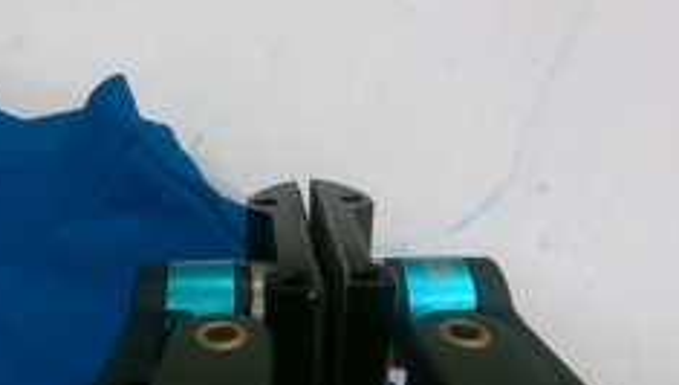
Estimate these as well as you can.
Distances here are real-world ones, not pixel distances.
Next, the distance between the spot at pixel (x=186, y=247) and the spot at pixel (x=431, y=337).
0.083 m.
Depth reading at the spot at pixel (x=186, y=247)?
0.143 m.
how far away is the spot at pixel (x=39, y=261) from the camera in this shot
0.138 m.
what is distance of the spot at pixel (x=481, y=331) to the camera
0.076 m.
Report the depth value at the spot at pixel (x=379, y=276).
0.085 m.
depth check: the spot at pixel (x=431, y=337) beyond the spot at pixel (x=504, y=241)?
No.
In three-dimensional space, how far apart are the spot at pixel (x=481, y=331) and the spot at pixel (x=504, y=241)?
0.078 m.
